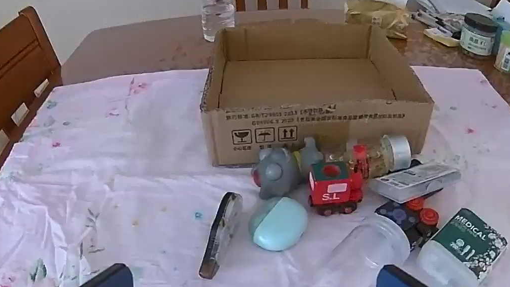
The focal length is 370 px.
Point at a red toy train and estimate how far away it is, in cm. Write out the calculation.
Position in the image: (336, 187)
Edges: (335, 161), (335, 212)
Size in pixels = 212 - 161 = 51 px
Physical size ≈ 5.0 cm
Depth = focal length · physical size / size in pixels = 370 · 5.0 / 51 = 36.3 cm
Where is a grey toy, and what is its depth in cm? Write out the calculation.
Position in the image: (280, 171)
Edges: (253, 178), (322, 158)
Size in pixels = √((322 - 253)² + (178 - 158)²) = 72 px
Physical size ≈ 7.4 cm
Depth = focal length · physical size / size in pixels = 370 · 7.4 / 72 = 38.0 cm
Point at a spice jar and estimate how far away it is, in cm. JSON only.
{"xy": [478, 32], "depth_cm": 59.2}
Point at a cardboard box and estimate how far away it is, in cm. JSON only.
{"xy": [283, 82], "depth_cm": 53.4}
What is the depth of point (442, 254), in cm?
28.2
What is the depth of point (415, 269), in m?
0.314
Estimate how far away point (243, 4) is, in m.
1.340
